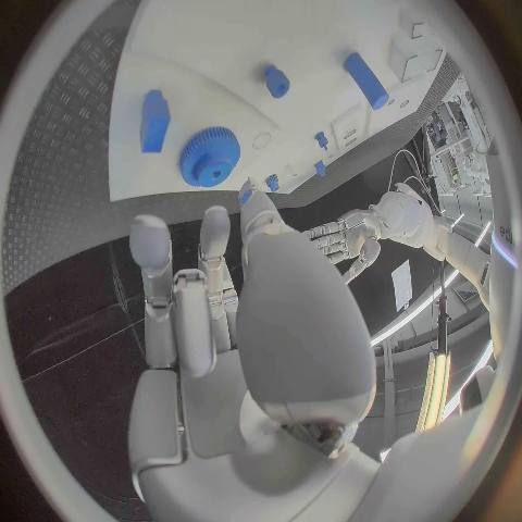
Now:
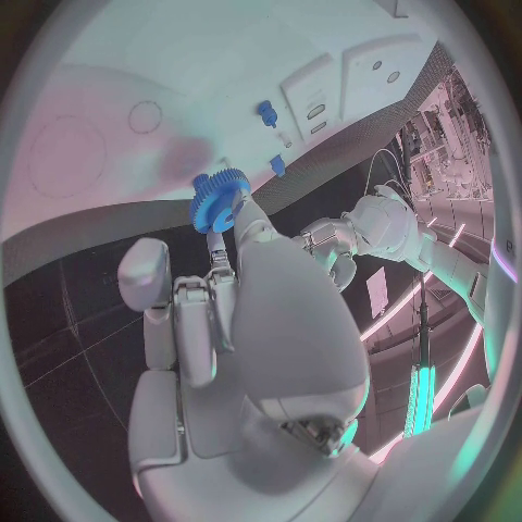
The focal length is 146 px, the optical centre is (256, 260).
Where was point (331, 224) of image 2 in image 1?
[360, 214]
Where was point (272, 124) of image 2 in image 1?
[324, 146]
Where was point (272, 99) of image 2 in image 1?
[325, 131]
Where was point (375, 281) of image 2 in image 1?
[400, 273]
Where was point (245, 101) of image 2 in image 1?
[310, 133]
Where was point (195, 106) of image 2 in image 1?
[286, 136]
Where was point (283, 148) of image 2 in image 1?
[325, 156]
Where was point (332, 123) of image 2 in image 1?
[360, 138]
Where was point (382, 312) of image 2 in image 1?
[406, 306]
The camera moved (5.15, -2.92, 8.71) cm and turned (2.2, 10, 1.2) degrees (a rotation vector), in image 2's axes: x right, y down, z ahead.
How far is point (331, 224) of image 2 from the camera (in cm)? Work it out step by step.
Match in image 1: (360, 214)
Lens distortion: too large to triangulate
Depth ≈ 21.9 cm
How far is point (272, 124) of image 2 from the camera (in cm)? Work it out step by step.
Match in image 1: (324, 146)
Lens distortion: too large to triangulate
Depth ≈ 11.1 cm
